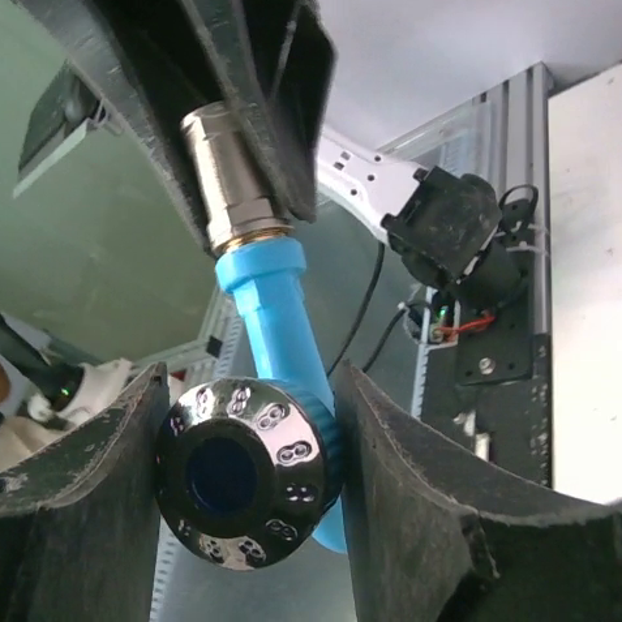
How long is a straight line from the fingertips to the chrome round cap at pixel (247, 488)? ~1.5 in
